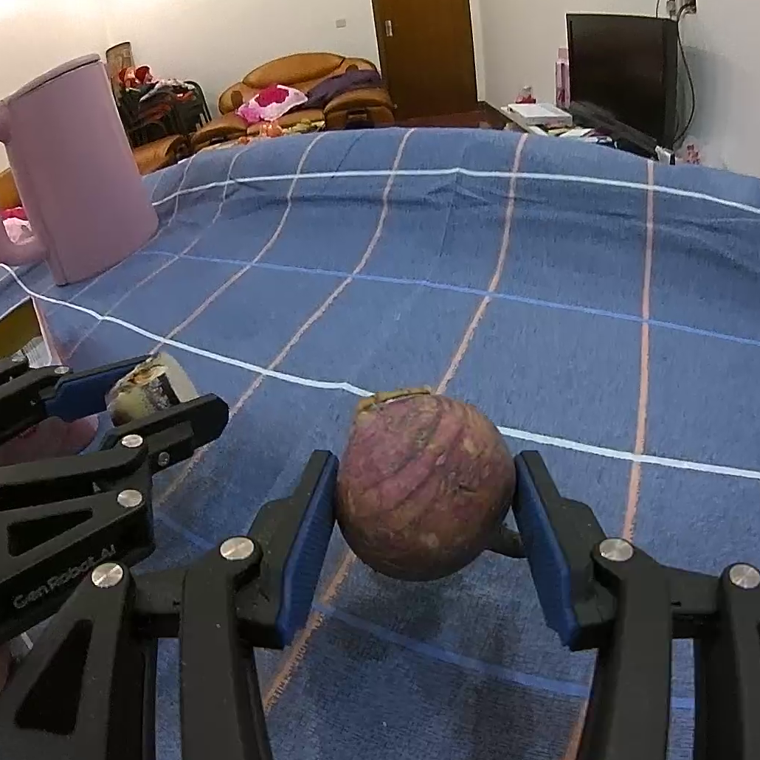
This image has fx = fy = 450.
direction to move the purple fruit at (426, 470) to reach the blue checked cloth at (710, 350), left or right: right
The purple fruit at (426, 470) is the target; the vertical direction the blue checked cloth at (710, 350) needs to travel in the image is down.
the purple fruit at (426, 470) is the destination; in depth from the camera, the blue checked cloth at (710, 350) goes closer
